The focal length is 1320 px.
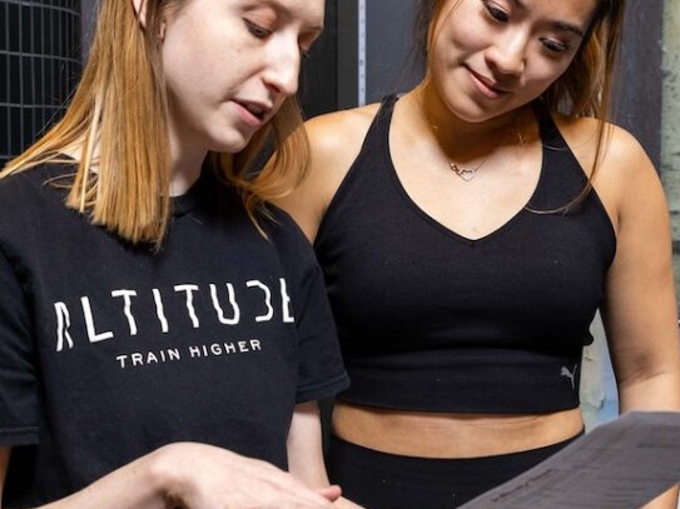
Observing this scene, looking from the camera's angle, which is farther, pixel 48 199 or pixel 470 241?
pixel 470 241

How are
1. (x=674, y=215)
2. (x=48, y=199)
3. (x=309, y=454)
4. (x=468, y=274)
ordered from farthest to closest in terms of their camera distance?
(x=674, y=215) > (x=468, y=274) > (x=309, y=454) > (x=48, y=199)

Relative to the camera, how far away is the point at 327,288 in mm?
1498

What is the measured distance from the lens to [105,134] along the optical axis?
108 cm

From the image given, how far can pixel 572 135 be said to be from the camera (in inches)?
62.3

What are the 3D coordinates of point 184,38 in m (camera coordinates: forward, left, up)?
(1.07, 0.13, 0.18)

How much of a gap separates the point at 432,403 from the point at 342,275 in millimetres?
173

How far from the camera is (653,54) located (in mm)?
2536

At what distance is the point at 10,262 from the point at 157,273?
4.9 inches

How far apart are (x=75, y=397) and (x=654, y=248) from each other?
808mm

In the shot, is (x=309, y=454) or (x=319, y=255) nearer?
(x=309, y=454)

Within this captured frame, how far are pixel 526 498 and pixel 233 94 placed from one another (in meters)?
0.40

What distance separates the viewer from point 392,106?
1.60m

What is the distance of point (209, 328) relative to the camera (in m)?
1.07

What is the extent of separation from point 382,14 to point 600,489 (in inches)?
82.1

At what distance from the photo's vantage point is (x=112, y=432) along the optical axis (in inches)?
39.7

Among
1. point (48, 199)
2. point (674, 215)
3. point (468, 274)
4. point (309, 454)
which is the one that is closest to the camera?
point (48, 199)

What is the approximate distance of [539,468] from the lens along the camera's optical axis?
3.01ft

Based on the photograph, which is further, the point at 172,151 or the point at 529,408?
the point at 529,408

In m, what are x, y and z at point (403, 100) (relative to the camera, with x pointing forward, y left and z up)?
(1.62, -0.08, 0.19)

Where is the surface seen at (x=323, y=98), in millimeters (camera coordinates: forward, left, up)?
(2923, 36, 346)

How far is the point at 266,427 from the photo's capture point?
108 centimetres

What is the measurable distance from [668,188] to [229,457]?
1.76 m
